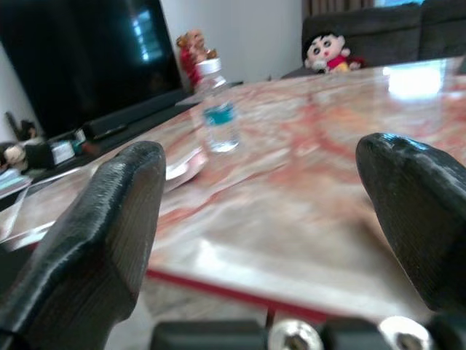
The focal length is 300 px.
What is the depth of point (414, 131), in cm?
39.7
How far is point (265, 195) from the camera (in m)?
0.312
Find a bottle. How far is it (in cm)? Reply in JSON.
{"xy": [219, 113], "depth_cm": 43.8}
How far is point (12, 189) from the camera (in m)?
0.984
